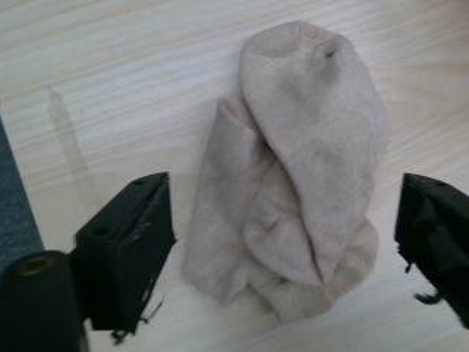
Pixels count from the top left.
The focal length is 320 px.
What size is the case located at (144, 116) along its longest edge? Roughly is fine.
not visible
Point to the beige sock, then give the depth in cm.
(299, 176), 17 centimeters
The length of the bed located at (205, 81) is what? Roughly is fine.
not in this picture
